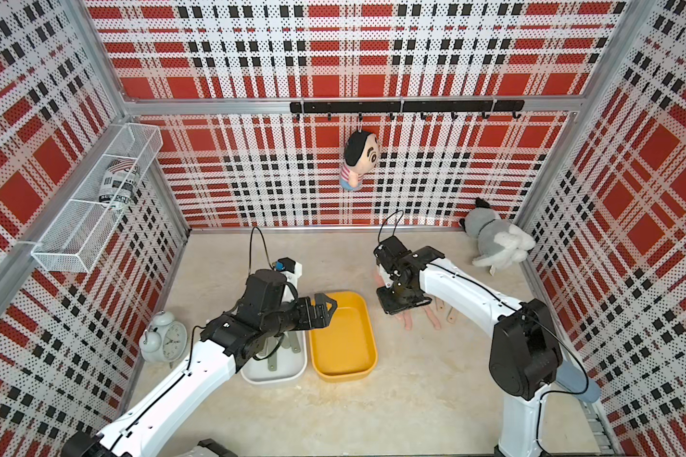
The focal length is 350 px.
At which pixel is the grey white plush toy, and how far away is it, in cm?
(501, 244), 103.9 cm
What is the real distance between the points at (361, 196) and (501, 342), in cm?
79.0
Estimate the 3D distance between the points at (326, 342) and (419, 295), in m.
0.289
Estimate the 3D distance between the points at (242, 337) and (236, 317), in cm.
6.7
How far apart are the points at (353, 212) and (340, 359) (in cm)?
55.8
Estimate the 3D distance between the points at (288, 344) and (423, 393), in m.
0.372
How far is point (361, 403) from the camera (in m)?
0.864
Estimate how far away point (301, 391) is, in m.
0.878
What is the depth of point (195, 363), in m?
0.503
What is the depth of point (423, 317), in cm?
101.1
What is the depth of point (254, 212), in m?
1.243
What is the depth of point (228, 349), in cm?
52.6
